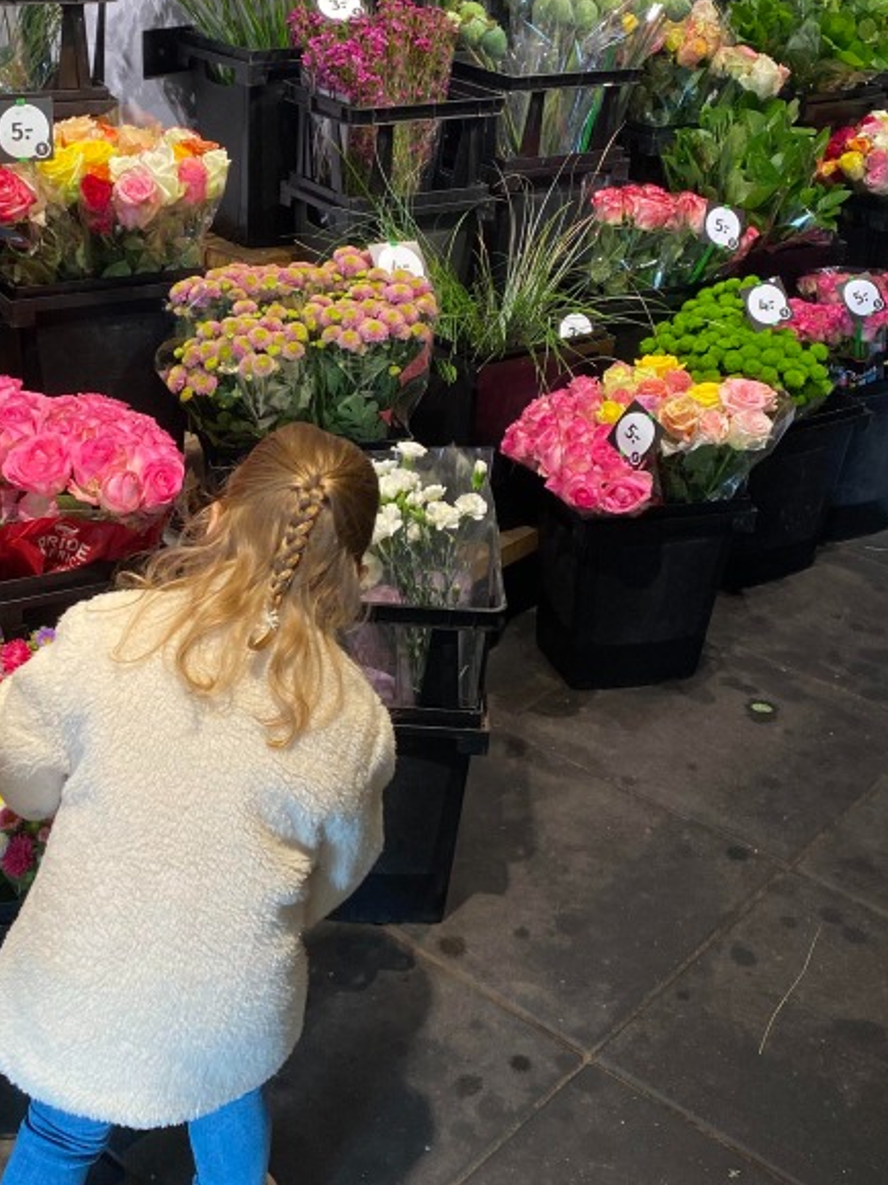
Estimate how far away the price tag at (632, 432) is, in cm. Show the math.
Endpoints: (636, 405), (635, 467)
Actual span: about 11.5 cm
Span in the image = sqrt((636 - 635)^2 + (467 - 405)^2) = 62 px
Focal length: about 1460 px
Distance = focal length * actual span / span in the image = 1460 * 11.5 / 62 = 270.8 cm
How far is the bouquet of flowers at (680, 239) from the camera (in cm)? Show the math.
Endpoints: (590, 213), (756, 235)
Actual span: about 37.2 cm
Span in the image = sqrt((756 - 590)^2 + (235 - 213)^2) = 167 px
Distance = focal length * actual span / span in the image = 1460 * 37.2 / 167 = 325.2 cm
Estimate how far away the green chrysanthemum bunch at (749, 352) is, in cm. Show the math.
Endpoints: (646, 338), (832, 390)
Actual span: about 39.1 cm
Span in the image = sqrt((832 - 646)^2 + (390 - 338)^2) = 193 px
Distance = focal length * actual span / span in the image = 1460 * 39.1 / 193 = 295.8 cm
